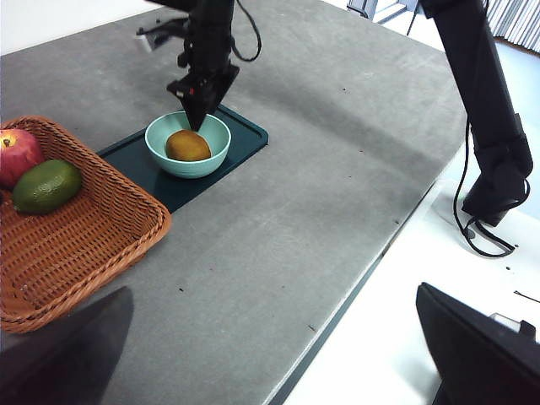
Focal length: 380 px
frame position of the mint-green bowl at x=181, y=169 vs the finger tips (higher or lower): Higher.
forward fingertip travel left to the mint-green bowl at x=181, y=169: 0.42 m.
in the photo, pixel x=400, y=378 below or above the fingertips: Below.
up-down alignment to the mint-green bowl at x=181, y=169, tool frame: Down 0.07 m.
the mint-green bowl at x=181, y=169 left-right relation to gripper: Left.
